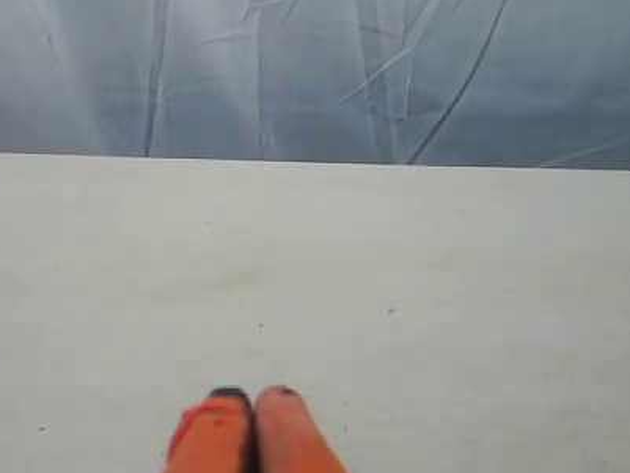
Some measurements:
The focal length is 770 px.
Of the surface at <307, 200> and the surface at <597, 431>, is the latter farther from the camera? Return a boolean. false
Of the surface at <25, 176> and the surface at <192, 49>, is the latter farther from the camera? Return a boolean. true
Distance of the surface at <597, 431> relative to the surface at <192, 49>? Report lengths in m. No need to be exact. 0.55 m
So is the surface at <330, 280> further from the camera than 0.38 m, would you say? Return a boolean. true
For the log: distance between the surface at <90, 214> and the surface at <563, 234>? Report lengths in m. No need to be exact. 0.37 m
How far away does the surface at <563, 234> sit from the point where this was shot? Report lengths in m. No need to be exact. 0.61 m
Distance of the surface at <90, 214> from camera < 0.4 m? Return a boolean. false
